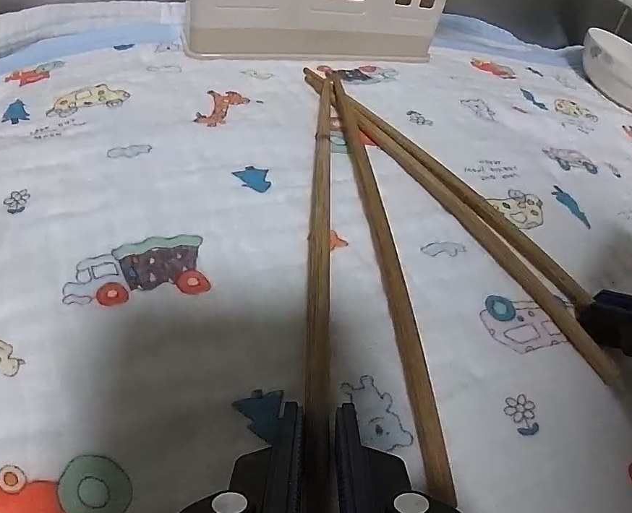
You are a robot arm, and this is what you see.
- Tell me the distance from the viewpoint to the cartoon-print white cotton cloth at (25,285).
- 5.4 inches
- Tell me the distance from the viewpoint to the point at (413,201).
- 7.9 inches
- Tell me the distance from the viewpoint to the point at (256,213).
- 7.0 inches
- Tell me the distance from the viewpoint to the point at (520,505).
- 4.5 inches
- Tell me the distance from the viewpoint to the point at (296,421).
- 4.2 inches
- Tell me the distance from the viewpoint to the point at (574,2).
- 18.0 inches
